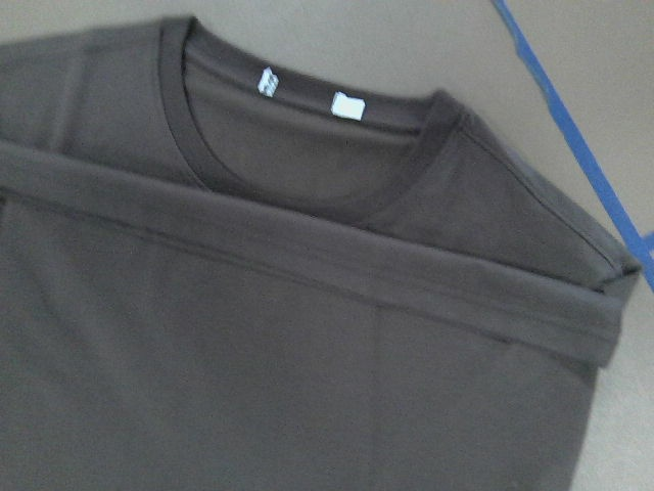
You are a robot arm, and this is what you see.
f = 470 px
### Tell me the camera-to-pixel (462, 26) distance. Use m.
Around 0.305 metres.

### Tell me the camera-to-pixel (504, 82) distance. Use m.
Around 0.303 metres.

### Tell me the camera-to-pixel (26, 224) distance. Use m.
Around 0.319 metres.

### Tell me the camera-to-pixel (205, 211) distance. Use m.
Around 0.314 metres.

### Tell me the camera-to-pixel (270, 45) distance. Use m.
Around 0.313 metres.

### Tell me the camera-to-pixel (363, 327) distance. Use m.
Around 0.307 metres.

